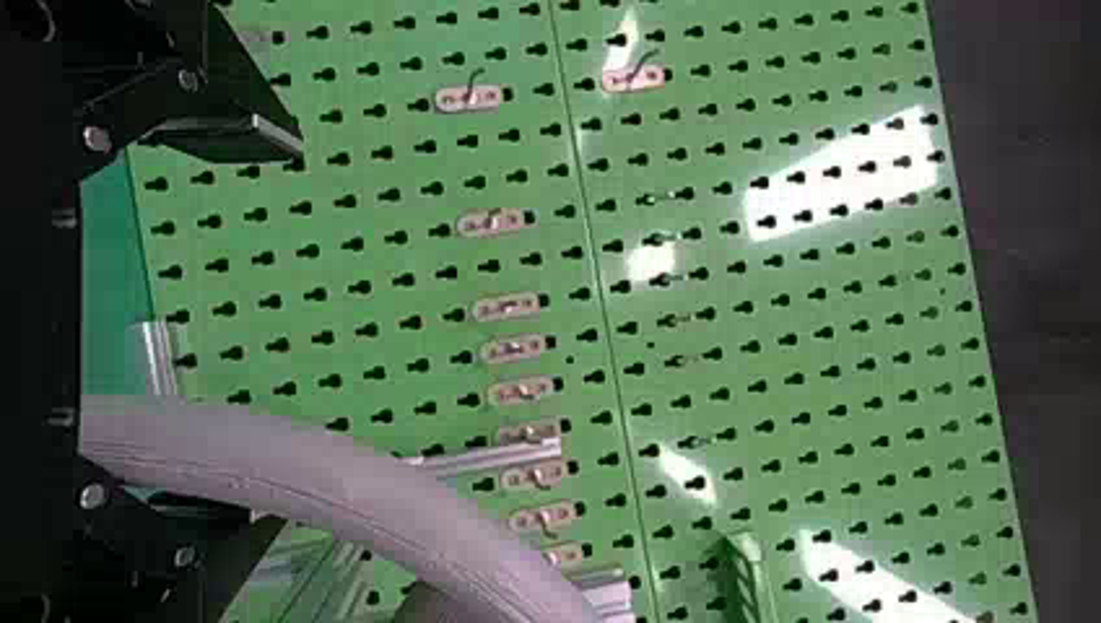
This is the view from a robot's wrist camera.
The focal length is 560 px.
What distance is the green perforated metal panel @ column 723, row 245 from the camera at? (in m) About 0.696 m from the camera.
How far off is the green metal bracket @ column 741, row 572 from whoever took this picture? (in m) It's about 0.640 m away.
